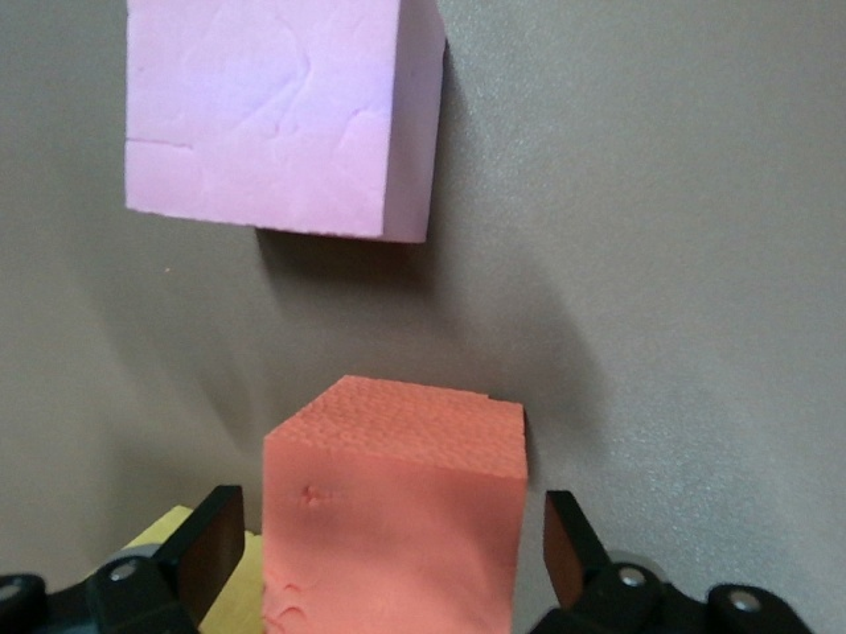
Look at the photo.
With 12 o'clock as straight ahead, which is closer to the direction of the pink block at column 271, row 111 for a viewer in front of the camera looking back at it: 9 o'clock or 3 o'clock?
3 o'clock

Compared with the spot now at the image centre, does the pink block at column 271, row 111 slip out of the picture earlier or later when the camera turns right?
earlier

